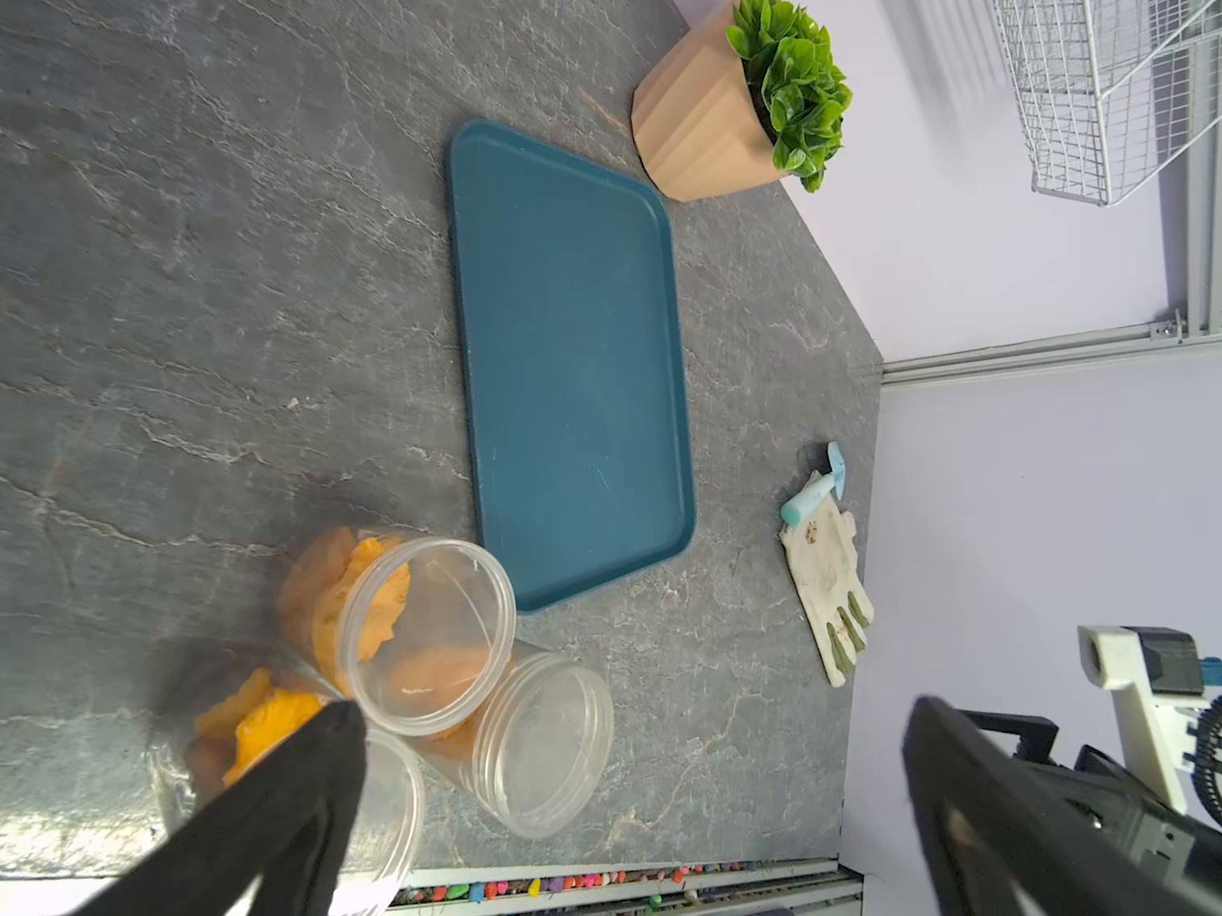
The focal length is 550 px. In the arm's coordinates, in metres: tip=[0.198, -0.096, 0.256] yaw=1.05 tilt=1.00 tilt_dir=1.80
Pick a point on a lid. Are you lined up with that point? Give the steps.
Lid: pixel (568, 702)
Where the gripper would land, going straight down: (343, 634)
Error right in the picture ≈ 0.098 m
Error up in the picture ≈ -0.042 m
Picture right, in the arm's axes = (cos(yaw), sin(yaw)) = (cos(1.05), sin(1.05)) = (0.498, 0.867)
Picture up, in the arm's axes = (-sin(yaw), cos(yaw)) = (-0.867, 0.498)
Move = error right · picture right + error up · picture up = 0.098 · (0.498, 0.867) + (-0.042) · (-0.867, 0.498) = (0.085, 0.064) m
Target = tip + move = (0.198, -0.096) + (0.085, 0.064) = (0.283, -0.032) m
Distance to move = √(0.085² + 0.064²) = 0.106 m
Lined up (within 0.02 m)? 0.106 ≥ 0.02, so no
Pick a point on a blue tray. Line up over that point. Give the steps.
Blue tray: pixel (562, 240)
Where the gripper would land, going straight down: (343, 634)
Error right in the picture ≈ 0.184 m
Error up in the picture ≈ 0.222 m
Picture right, in the arm's axes = (cos(yaw), sin(yaw)) = (cos(1.05), sin(1.05)) = (0.498, 0.867)
Picture up, in the arm's axes = (-sin(yaw), cos(yaw)) = (-0.867, 0.498)
Move = error right · picture right + error up · picture up = 0.184 · (0.498, 0.867) + 0.222 · (-0.867, 0.498) = (-0.101, 0.270) m
Target = tip + move = (0.198, -0.096) + (-0.101, 0.270) = (0.097, 0.174) m
Distance to move = √((-0.101)² + 0.270²) = 0.288 m
Lined up before moving (within 0.02 m)? 0.288 ≥ 0.02, so no
